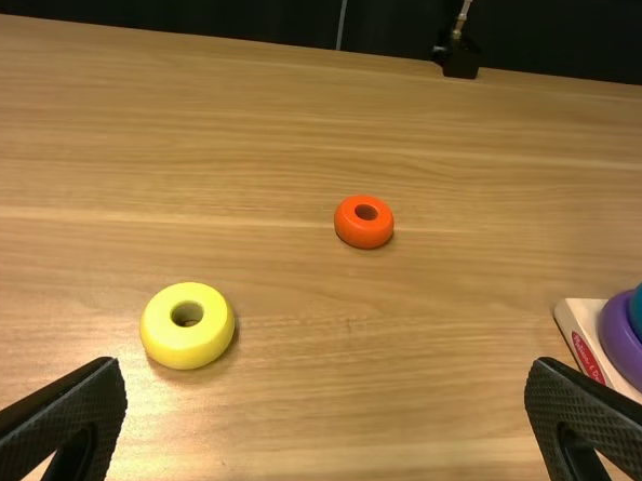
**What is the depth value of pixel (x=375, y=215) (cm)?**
Depth: 30.7 cm.

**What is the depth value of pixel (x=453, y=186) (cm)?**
Depth: 37.7 cm.

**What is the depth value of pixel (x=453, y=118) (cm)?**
Depth: 47.6 cm.

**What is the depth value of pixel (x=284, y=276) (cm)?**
Depth: 27.5 cm.

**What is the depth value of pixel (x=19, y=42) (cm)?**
Depth: 45.8 cm.

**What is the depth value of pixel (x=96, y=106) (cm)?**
Depth: 38.9 cm.

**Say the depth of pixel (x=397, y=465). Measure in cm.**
Somewhere near 20.1 cm.

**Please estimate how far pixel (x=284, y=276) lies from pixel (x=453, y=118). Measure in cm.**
About 31.0 cm, straight-line.

